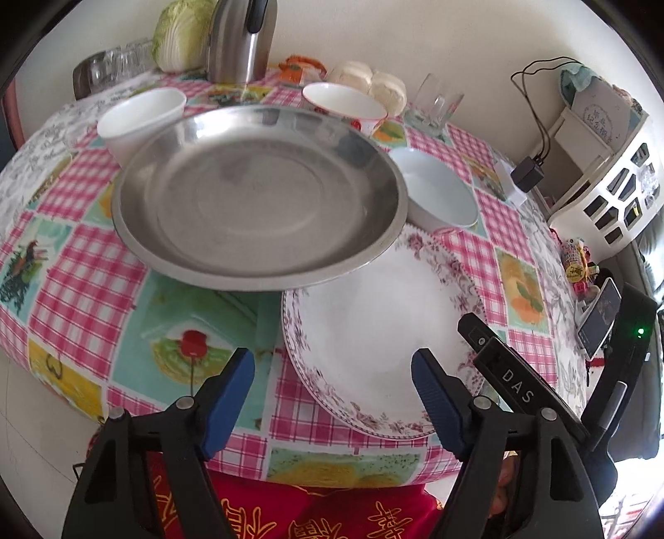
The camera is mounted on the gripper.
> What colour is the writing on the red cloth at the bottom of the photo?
The writing on the red cloth is gold-yellow.
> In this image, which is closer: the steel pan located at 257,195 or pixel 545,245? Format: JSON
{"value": "steel pan located at 257,195"}
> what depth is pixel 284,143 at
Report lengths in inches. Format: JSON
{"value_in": 9.2}
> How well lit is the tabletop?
Brightly and fairly evenly lit.
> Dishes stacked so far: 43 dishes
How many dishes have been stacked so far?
So far, 43 dishes have been stacked.
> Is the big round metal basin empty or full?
The metal basin is empty.
